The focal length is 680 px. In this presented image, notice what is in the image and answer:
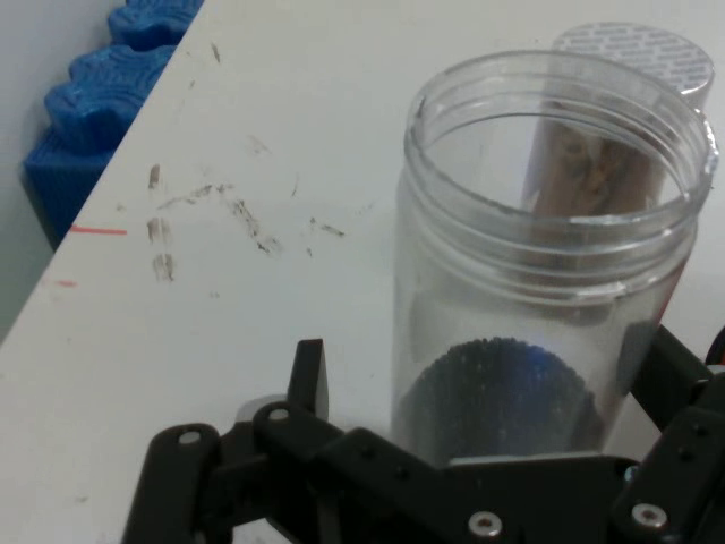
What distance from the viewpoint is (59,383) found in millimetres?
326

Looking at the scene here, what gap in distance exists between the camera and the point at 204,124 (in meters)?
0.472

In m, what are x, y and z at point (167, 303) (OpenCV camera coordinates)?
(-0.103, 0.017, 0.360)

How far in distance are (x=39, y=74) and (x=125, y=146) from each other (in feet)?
0.695

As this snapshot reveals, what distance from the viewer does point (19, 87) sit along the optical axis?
576 millimetres

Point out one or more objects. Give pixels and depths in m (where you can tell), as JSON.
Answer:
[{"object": "jar", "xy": [544, 285]}, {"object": "white lid", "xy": [633, 51], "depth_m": 0.290}]

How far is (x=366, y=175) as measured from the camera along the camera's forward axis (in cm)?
43.3

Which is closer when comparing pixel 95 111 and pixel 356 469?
pixel 356 469

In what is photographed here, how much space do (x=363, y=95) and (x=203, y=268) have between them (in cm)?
19.3

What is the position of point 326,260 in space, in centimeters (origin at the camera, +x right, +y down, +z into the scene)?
(-2.0, -0.6, 38.1)

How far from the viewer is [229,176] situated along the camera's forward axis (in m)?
0.432

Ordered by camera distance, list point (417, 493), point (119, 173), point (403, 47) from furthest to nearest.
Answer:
point (403, 47), point (119, 173), point (417, 493)

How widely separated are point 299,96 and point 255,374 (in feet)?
0.791

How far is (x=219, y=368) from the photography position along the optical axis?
33.1 centimetres

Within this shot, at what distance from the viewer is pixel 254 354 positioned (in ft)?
1.106

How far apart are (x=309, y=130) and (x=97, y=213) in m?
0.147

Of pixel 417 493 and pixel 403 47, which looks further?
pixel 403 47

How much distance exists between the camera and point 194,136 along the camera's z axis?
0.461 meters
